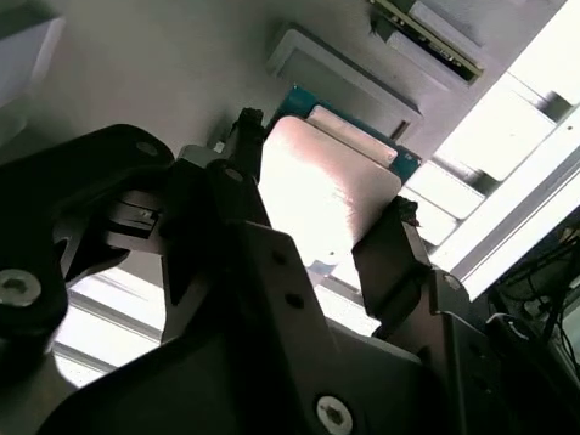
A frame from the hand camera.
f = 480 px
camera range to the point at [311, 239] (metres) ... 0.152
range the point at [130, 22] to the point at [235, 163] (metres) ... 0.087
farthest of the point at [17, 62] and the point at [235, 163] ... point at [17, 62]
